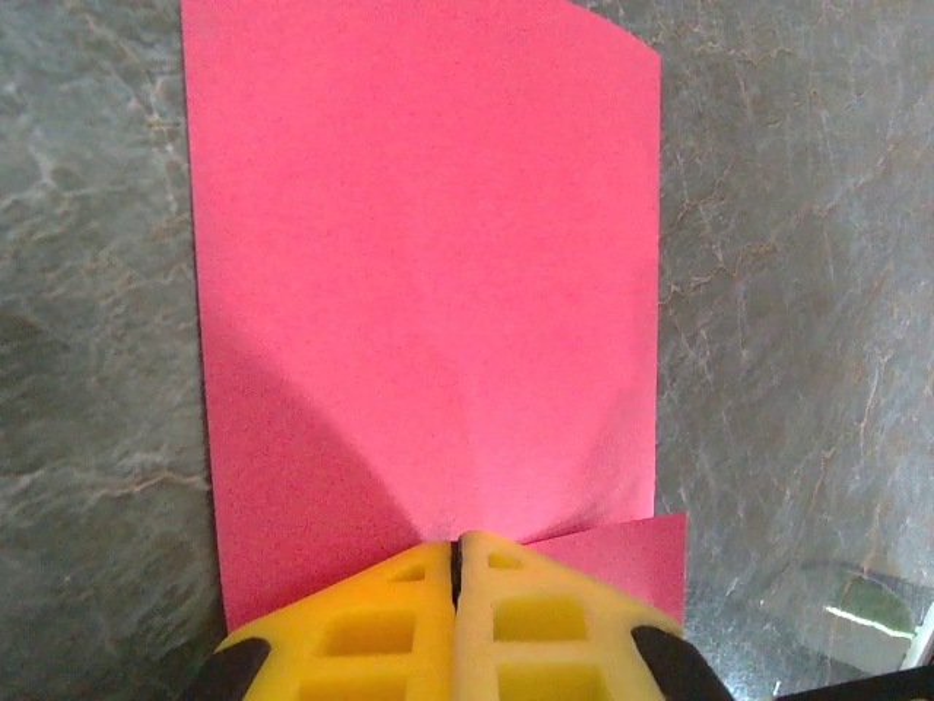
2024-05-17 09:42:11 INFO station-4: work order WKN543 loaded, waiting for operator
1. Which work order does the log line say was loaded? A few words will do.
Work order WKN543
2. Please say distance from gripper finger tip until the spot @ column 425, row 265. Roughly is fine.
2 in.
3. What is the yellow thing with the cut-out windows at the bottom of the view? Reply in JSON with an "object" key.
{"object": "gripper fingers"}
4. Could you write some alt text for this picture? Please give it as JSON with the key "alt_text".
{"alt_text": "A yellow two-fingered gripper over a flat pinkish-red sheet on a grey, stone-patterned surface"}
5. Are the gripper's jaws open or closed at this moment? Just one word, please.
Closed
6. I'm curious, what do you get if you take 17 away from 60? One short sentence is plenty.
Taking 17 away from 60 leaves 43.
